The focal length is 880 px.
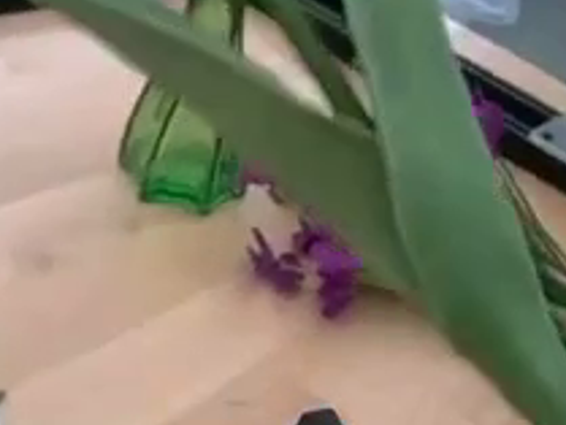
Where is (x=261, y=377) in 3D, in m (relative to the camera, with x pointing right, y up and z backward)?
(-0.008, -0.070, -0.370)

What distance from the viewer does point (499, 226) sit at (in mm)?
119

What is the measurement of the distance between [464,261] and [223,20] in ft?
1.058

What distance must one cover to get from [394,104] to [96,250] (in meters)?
0.314

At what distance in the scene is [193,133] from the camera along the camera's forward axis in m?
0.445

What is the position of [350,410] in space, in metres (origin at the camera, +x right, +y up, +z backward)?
(0.029, -0.084, -0.366)

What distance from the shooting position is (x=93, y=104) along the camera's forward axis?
525mm

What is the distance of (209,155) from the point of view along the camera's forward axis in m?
0.449

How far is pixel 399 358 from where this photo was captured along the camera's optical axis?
1.312ft

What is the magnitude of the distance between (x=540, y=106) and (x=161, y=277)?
0.357m

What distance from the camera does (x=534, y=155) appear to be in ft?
1.916

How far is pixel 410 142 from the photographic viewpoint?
0.118 metres

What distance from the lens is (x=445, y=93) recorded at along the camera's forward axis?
120mm

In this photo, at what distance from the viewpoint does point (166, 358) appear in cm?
36.8

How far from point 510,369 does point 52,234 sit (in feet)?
1.075

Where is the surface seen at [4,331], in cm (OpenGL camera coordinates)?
(-10.8, -4.8, -36.1)
